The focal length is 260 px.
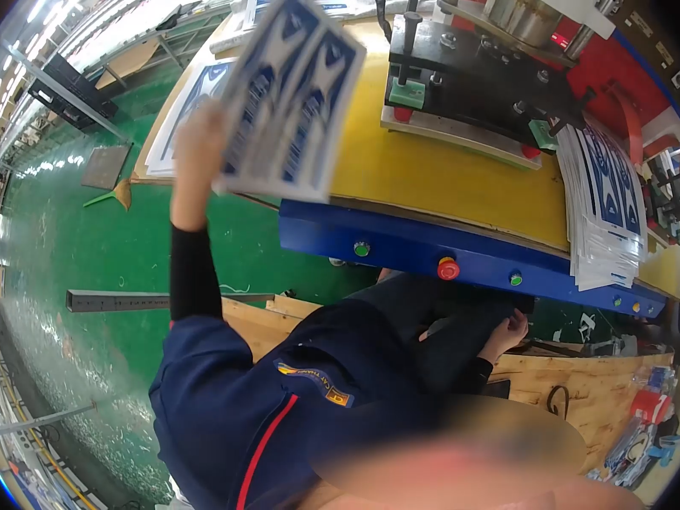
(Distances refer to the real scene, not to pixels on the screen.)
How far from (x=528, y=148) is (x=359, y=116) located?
301mm

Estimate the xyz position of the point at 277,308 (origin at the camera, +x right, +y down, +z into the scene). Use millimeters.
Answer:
(-303, 258, 1223)

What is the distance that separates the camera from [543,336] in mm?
1263

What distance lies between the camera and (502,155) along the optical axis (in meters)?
0.363

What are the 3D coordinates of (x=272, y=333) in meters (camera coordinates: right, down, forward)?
(-0.181, 0.210, 0.662)

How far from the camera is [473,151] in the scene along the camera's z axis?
379mm

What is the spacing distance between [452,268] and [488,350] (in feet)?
0.748

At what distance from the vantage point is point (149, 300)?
16.38 inches

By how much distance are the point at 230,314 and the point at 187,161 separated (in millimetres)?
523

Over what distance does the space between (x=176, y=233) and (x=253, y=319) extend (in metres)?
0.422

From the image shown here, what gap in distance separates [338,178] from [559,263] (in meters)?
0.475

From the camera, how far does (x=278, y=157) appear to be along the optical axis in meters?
0.384

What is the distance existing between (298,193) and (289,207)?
0.045 m

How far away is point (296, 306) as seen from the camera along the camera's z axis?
1.197 meters

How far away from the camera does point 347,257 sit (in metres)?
0.464

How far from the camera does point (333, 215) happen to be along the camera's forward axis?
0.438 meters

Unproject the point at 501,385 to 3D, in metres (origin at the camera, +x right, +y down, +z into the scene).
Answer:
(0.462, 0.371, 0.574)

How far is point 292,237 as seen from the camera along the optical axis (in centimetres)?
46.4
